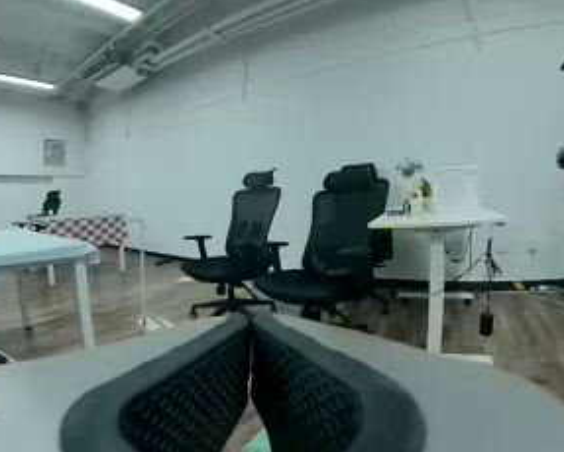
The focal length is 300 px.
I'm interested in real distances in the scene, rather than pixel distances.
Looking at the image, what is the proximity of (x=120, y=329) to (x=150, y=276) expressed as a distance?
54.67 inches

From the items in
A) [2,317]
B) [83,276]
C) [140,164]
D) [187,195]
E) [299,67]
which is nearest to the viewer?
[83,276]

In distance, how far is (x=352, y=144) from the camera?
8.768ft

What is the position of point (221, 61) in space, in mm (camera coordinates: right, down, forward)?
(-756, -2060, 3310)

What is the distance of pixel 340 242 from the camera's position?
1839mm

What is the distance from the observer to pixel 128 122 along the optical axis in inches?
171.07

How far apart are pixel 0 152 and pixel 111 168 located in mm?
2056

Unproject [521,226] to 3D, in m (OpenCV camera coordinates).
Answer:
(1.899, 0.078, 2.066)

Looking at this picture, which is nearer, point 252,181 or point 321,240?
point 321,240

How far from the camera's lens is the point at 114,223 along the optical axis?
127.84 inches

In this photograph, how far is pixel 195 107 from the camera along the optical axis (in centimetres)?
358.0

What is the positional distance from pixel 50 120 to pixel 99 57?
7.328 ft

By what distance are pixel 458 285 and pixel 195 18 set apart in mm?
4183

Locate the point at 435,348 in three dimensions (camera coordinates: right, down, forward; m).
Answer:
(0.745, 0.615, 1.378)

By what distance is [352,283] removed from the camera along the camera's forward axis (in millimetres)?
1512

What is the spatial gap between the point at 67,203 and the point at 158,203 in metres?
2.527

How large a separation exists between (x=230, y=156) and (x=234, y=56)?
1.262 meters

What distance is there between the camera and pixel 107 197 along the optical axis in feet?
15.819

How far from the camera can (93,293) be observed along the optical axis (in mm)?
2598

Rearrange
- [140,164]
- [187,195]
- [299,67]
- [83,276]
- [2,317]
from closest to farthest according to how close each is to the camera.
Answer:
[83,276] < [2,317] < [299,67] < [187,195] < [140,164]

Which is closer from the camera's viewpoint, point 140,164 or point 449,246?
point 449,246

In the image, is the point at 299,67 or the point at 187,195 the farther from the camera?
the point at 187,195

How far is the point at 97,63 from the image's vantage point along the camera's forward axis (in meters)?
3.433
